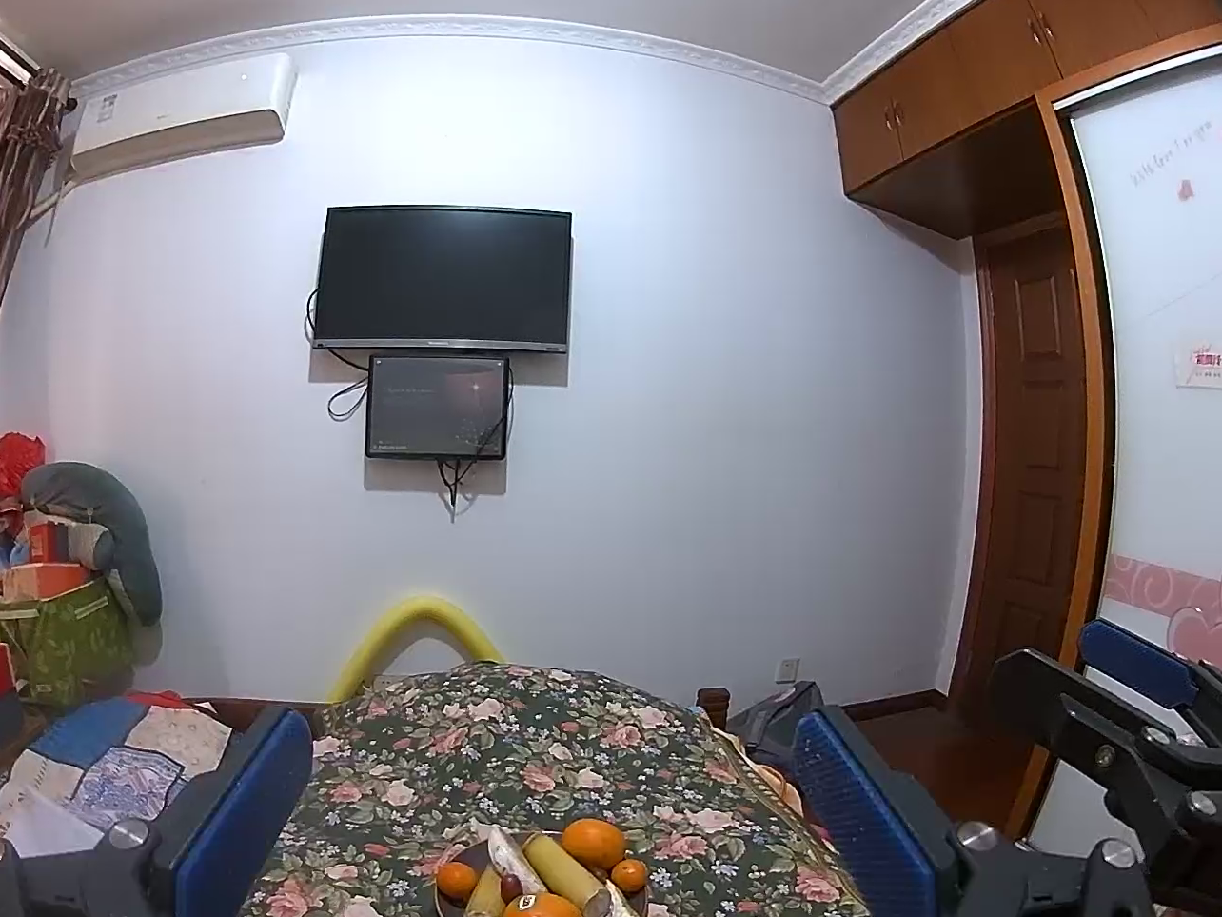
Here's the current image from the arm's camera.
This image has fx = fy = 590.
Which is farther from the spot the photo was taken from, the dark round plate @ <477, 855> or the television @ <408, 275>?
The television
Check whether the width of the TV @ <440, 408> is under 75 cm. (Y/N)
Y
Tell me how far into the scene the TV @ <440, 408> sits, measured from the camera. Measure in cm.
156.7 cm
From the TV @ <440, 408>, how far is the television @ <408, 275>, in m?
0.402 m
